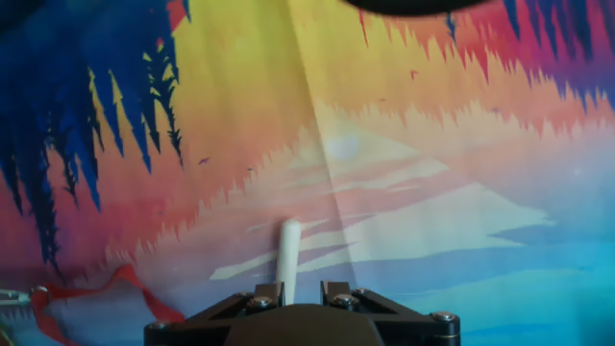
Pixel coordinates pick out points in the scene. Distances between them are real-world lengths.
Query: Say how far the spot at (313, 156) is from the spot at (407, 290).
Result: Roughly 11.6 centimeters.
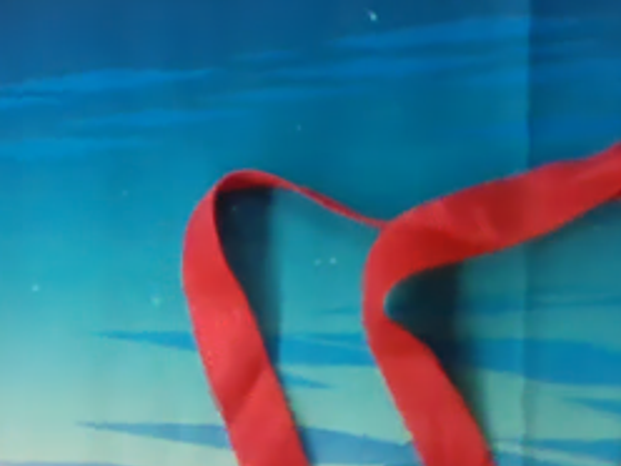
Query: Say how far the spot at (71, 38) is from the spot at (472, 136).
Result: Roughly 15.7 centimeters.
